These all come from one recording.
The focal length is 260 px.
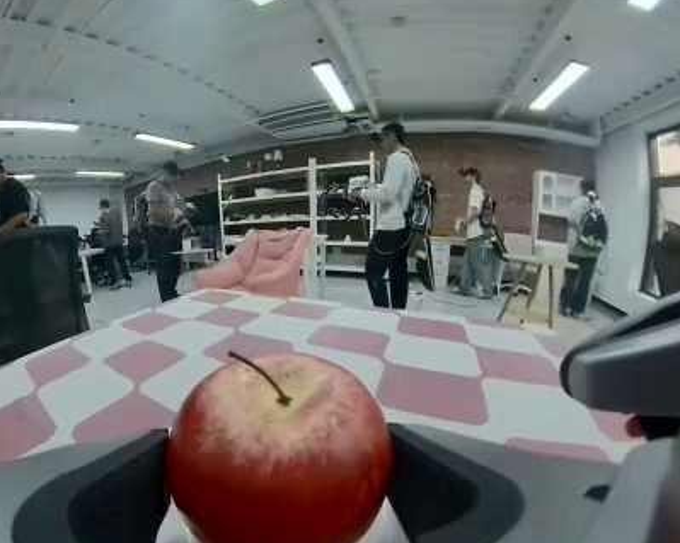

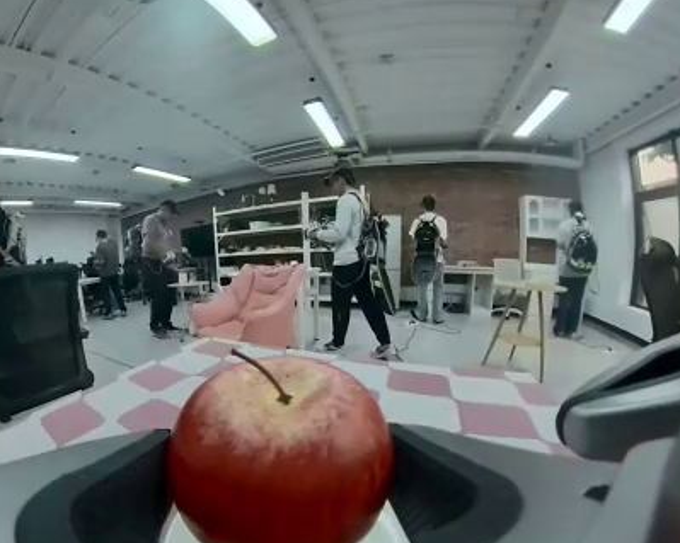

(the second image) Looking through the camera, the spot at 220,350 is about 0.43 meters away.
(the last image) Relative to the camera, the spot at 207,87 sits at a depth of 2.47 meters.
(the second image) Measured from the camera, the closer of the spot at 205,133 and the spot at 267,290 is the spot at 267,290.
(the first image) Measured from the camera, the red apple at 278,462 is 0.05 meters away.
